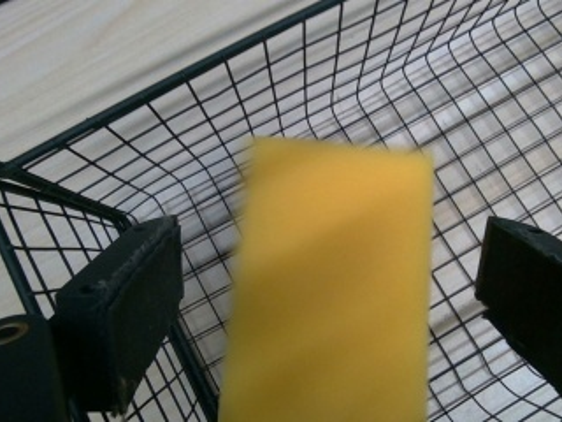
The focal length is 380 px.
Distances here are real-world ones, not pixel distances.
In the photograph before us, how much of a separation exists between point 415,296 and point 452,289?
0.044 metres

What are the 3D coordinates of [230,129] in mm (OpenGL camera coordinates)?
(-24, 39, -183)

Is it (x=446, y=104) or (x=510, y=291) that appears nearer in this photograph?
(x=510, y=291)

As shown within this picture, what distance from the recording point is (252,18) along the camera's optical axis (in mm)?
193

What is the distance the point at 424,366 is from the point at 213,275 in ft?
0.313

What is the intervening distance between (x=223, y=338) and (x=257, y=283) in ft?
0.158

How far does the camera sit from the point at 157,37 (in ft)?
0.640

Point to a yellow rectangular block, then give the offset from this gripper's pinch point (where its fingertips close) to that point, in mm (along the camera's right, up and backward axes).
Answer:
(329, 282), offset (3, -18, -21)

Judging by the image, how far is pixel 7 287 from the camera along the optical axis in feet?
0.589

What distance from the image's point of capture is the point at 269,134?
7.08 inches

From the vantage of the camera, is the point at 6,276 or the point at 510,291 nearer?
the point at 510,291

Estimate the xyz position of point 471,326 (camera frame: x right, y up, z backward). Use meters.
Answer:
(0.083, -0.050, -0.162)

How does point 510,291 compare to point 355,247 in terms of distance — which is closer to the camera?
point 510,291

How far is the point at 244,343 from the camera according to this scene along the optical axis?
5.24 inches

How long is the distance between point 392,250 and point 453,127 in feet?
0.260

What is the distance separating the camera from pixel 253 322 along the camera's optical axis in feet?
0.440

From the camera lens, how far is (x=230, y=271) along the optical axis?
17.4 cm

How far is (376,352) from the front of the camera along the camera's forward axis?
128mm
